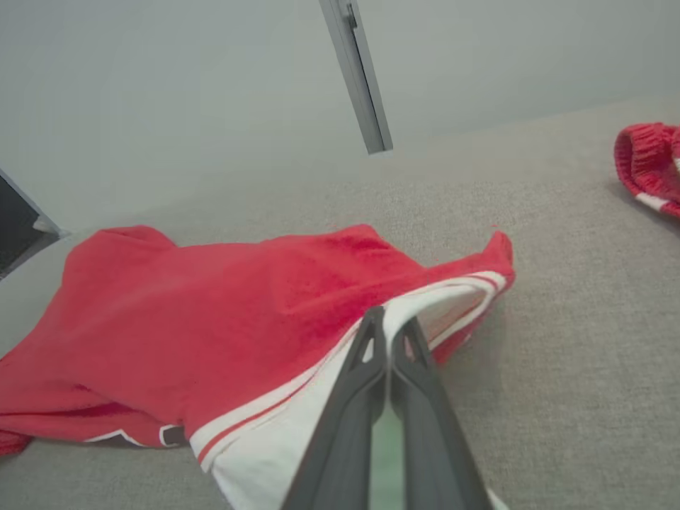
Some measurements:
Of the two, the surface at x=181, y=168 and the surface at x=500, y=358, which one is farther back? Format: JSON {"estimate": "surface at x=181, y=168"}
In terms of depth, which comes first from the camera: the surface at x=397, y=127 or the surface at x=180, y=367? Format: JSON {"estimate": "surface at x=180, y=367"}
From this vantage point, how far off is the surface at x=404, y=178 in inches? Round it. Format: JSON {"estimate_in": 14}
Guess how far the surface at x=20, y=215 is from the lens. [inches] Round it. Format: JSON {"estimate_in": 72}
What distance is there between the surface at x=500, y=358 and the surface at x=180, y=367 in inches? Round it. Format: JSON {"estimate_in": 7}
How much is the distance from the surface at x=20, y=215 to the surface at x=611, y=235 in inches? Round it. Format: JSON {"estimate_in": 93}
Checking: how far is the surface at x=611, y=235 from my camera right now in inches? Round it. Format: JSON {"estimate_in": 8}
